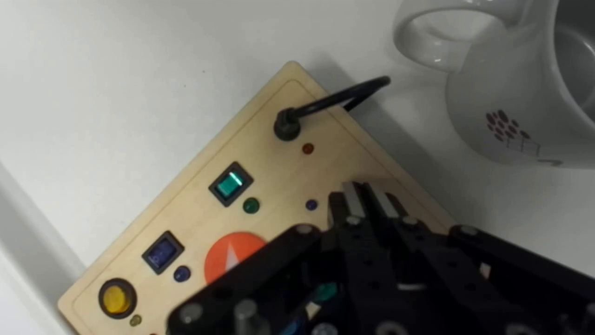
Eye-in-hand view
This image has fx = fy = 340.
- Measure how far the yellow button at 116,299 and the orange-red disc at 236,245 are from each other. Roughly is fine.
- About 8 cm.
- Could you estimate how far the orange-red disc at 236,245 is from the camera? Roughly is fine.
- About 18 cm.
